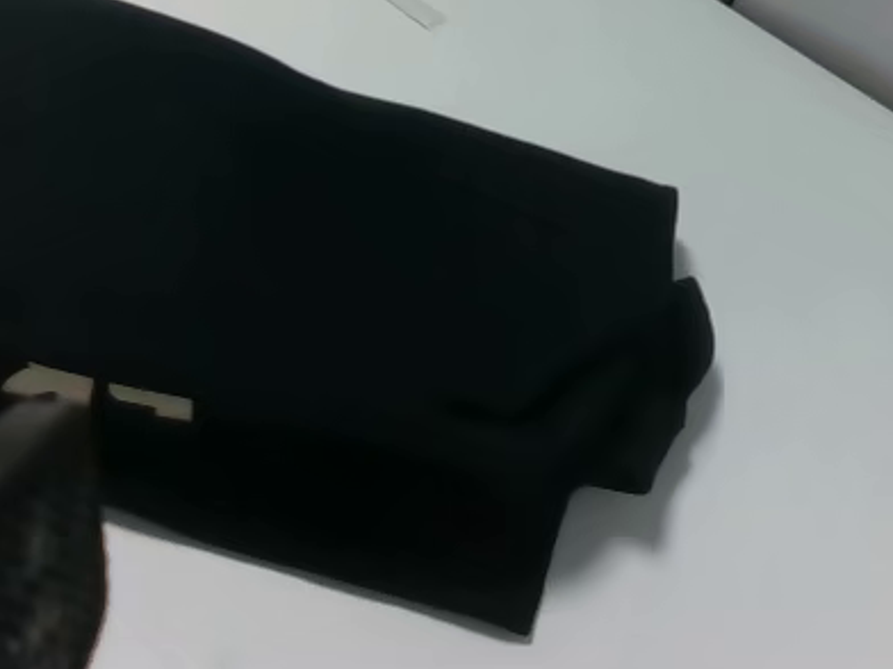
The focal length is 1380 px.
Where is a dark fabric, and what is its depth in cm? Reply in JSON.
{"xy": [424, 324], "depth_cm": 54.9}
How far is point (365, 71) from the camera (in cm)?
67.1
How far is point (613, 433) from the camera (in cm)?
54.5
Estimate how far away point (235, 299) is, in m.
0.54
